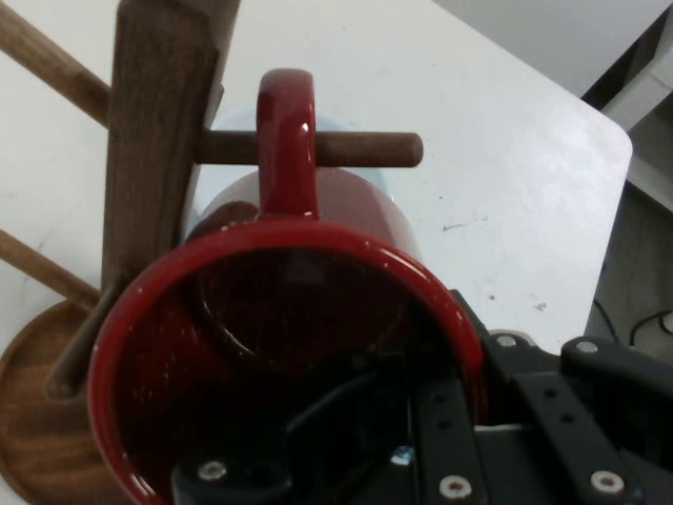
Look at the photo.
larger camera distance pixel column 174, row 139 or pixel column 43, row 343: Pixel column 43, row 343.
pixel column 515, row 452 or pixel column 197, row 39 farther away: Pixel column 197, row 39.
pixel column 224, row 179 camera distance: 48.2 cm.
distance camera to pixel column 12, row 36: 15.4 cm.
pixel column 612, row 302 depth: 152.6 cm.
